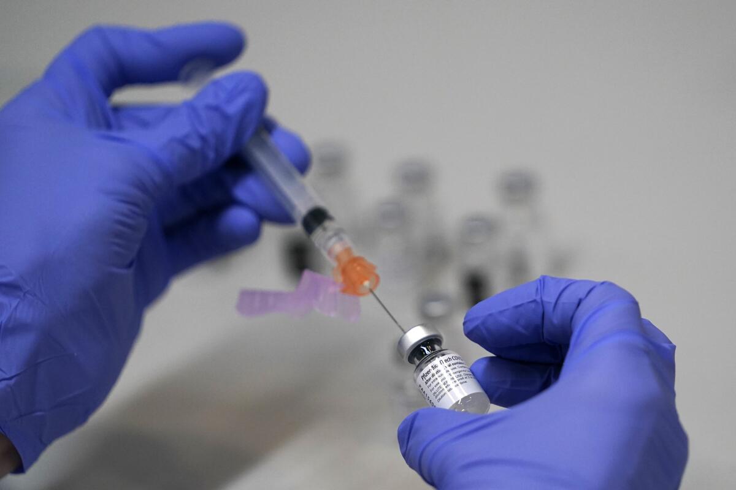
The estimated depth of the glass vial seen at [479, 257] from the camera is 0.437 meters.
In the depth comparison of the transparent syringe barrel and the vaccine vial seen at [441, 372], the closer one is the vaccine vial.
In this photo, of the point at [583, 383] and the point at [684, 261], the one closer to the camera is the point at [583, 383].
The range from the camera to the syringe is 0.380 meters.
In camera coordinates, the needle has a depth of 0.339 meters.
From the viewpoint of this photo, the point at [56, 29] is 0.582 meters away.
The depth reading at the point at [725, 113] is 0.486 meters.
